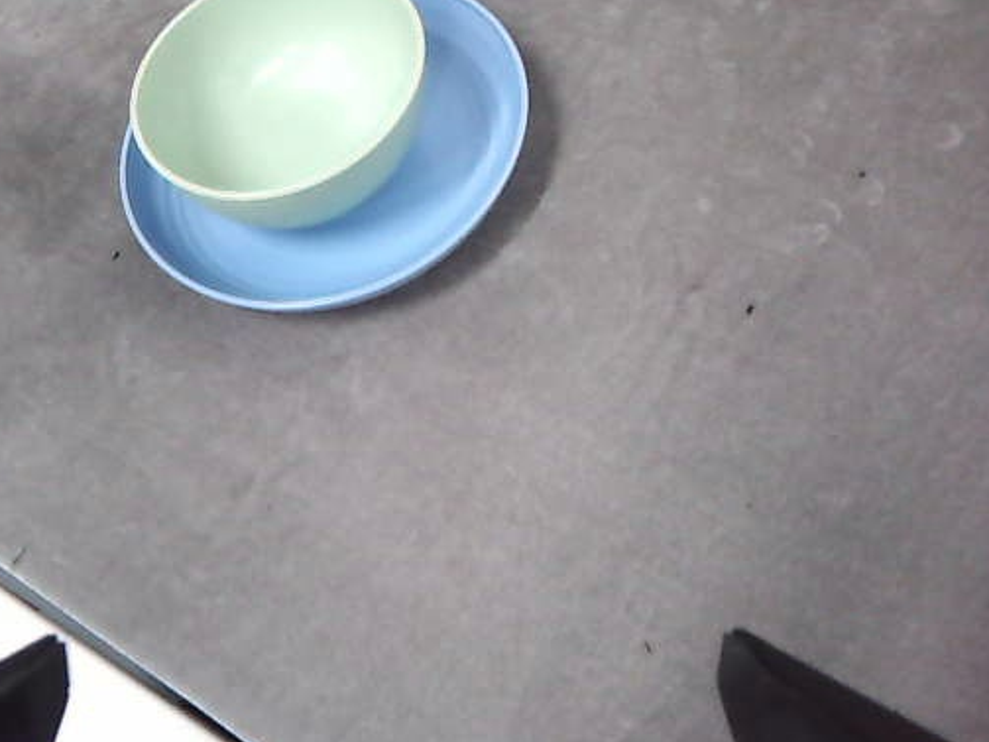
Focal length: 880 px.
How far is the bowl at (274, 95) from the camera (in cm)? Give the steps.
Physical size ≈ 13.2 cm
Edges: (130, 103), (415, 103)
Size in pixels = 415 - 130 = 285 px
Depth = focal length × physical size / size in pixels = 880 × 13.2 / 285 = 40.8 cm
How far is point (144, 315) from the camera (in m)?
0.432
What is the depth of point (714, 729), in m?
0.309
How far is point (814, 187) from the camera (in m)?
0.383
